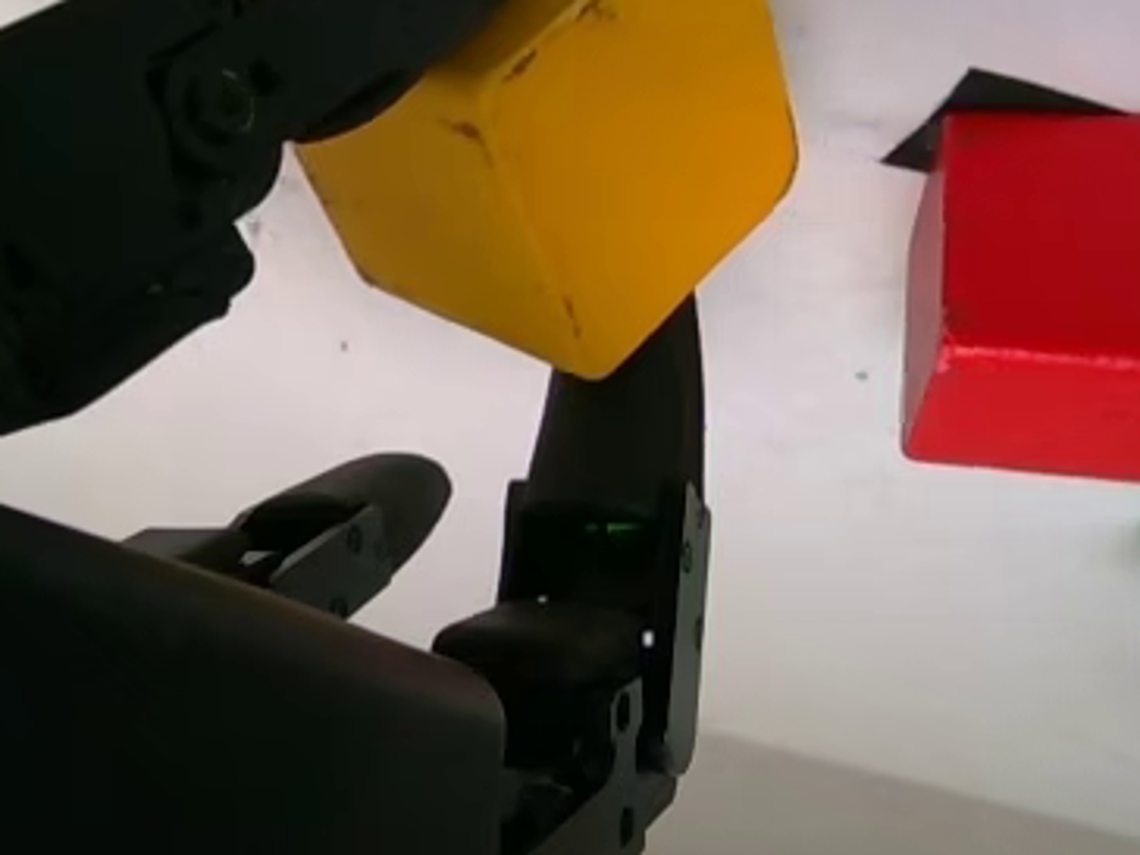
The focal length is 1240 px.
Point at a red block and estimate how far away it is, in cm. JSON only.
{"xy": [1100, 261], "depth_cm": 18.7}
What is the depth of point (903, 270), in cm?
25.3
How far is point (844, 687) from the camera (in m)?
0.541
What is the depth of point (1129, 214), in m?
0.189
